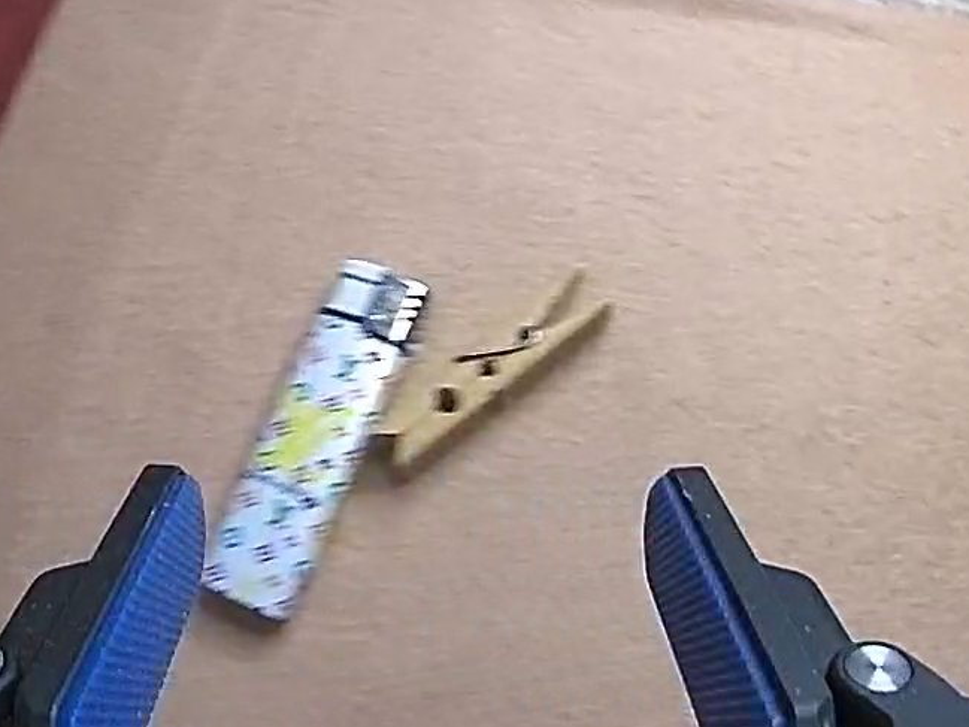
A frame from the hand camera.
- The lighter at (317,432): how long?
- Approximately 8.3 centimeters
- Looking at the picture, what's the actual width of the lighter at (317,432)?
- Approximately 2.4 centimeters
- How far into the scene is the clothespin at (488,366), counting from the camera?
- Approximately 19.6 centimeters
